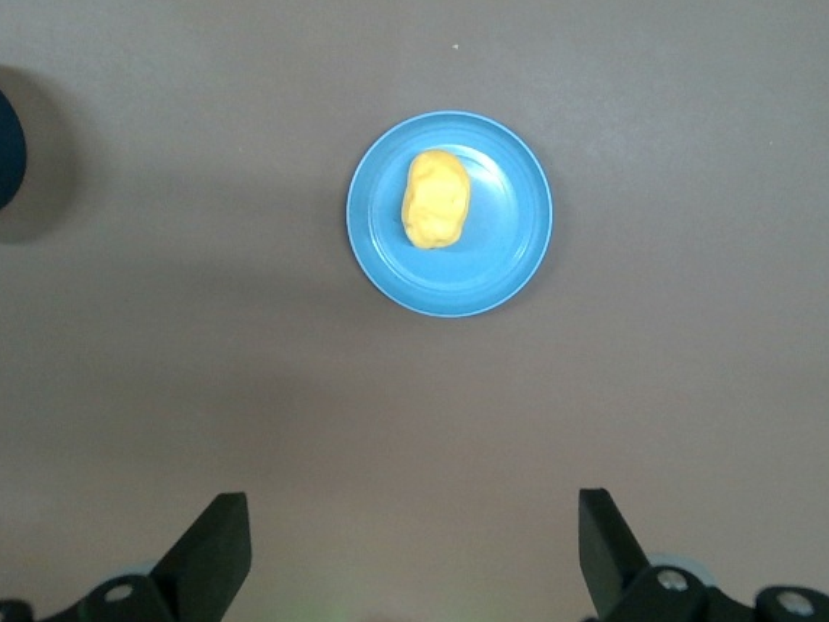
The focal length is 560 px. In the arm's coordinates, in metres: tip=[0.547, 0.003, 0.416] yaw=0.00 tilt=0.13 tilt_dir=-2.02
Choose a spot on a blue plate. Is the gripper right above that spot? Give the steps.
Blue plate: at (463, 279)
Going straight down, the gripper lands at: (459, 259)
Gap right in the image ≈ 0.003 m
Gap up in the image ≈ -0.020 m
Image right, in the arm's axes = (cos(yaw), sin(yaw)) = (cos(0.00), sin(0.00)) = (1.000, 0.000)
Image up, in the arm's axes = (-sin(yaw), cos(yaw)) = (0.000, 1.000)
Move = gap right × image right + gap up × image up = 0.003 × (1.000, 0.000) + (-0.020) × (0.000, 1.000) = (0.003, -0.020) m
Target = tip + move = (0.547, 0.003) + (0.003, -0.020) = (0.550, -0.017) m
Length of the move = √(0.003² + (-0.020)²) = 0.02022 m
Lined up (within 0.02 m)? 0.02022 ≥ 0.02, so no
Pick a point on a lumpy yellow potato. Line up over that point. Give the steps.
Lumpy yellow potato: at (436, 199)
Going straight down, the gripper lands at: (459, 259)
Gap right in the image ≈ -0.019 m
Gap up in the image ≈ 0.063 m
Image right, in the arm's axes = (cos(yaw), sin(yaw)) = (cos(0.00), sin(0.00)) = (1.000, 0.000)
Image up, in the arm's axes = (-sin(yaw), cos(yaw)) = (0.000, 1.000)
Move = gap right × image right + gap up × image up = -0.019 × (1.000, 0.000) + 0.063 × (0.000, 1.000) = (-0.019, 0.063) m
Target = tip + move = (0.547, 0.003) + (-0.019, 0.063) = (0.528, 0.066) m
Length of the move = √((-0.019)² + 0.063²) = 0.066 m
Lined up to begin with (within 0.02 m)? 0.066 ≥ 0.02, so no
